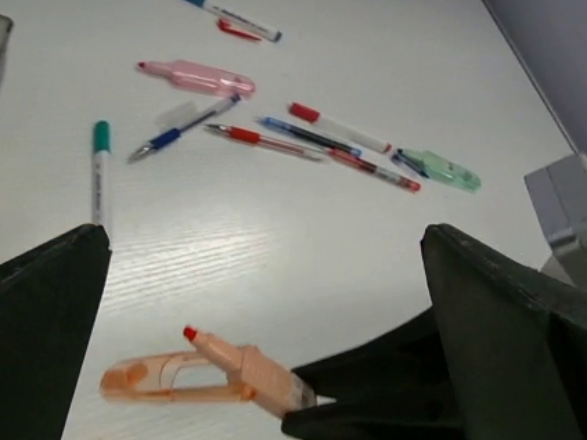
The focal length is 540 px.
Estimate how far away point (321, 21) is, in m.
0.662
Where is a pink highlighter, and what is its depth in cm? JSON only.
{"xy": [190, 76], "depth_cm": 51.7}
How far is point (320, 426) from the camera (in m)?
0.243
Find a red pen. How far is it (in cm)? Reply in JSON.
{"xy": [245, 136], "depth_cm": 51.2}
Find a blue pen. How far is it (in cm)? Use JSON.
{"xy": [227, 104], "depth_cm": 52.9}
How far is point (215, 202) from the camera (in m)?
0.470
